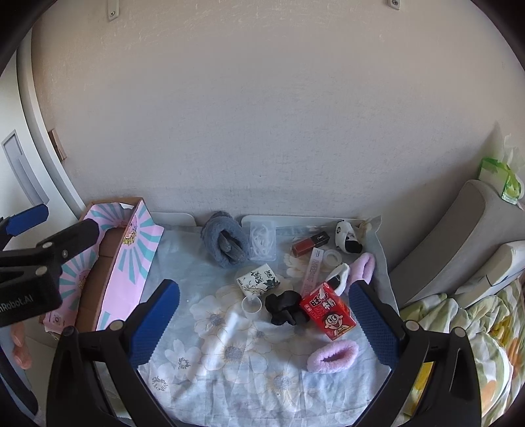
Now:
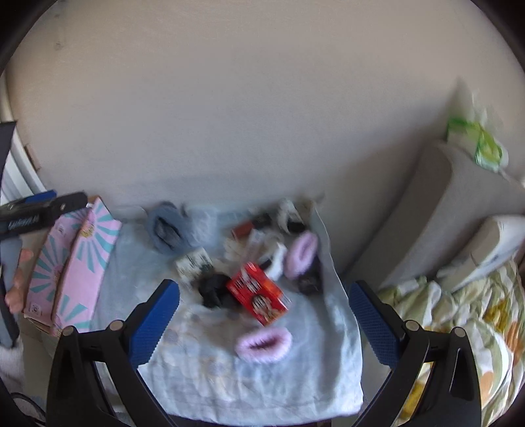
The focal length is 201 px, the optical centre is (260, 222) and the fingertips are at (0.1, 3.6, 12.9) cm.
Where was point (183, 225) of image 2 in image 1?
[245, 238]
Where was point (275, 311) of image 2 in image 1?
[346, 326]
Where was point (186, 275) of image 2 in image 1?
[251, 291]
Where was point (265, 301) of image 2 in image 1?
[337, 317]
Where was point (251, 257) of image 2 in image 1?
[314, 274]
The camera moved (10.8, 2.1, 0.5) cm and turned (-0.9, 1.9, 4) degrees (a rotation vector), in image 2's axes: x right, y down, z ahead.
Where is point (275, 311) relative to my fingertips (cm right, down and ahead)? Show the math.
In image 1: (346, 326)
Lens distortion: too large to triangulate
Depth ~ 25.1 cm
Right of the camera ~ 2.0 cm
Down from the camera ~ 12.0 cm
From the fingertips = (right, down, depth) - fingertips = (2.0, 12.0, 25.1) - (0.1, 3.6, 12.9) = (1.9, 8.4, 12.2) cm
Is that point where the fingertips would close? no
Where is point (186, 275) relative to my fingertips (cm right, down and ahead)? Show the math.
In image 1: (251, 291)
Lens distortion: too large to triangulate
Depth ~ 31.8 cm
Right of the camera ~ -12.6 cm
Down from the camera ~ 9.0 cm
From the fingertips = (right, down, depth) - fingertips = (-12.6, 9.0, 31.8) - (0.1, 3.6, 12.9) = (-12.7, 5.4, 18.9) cm
Is that point where the fingertips would close? no
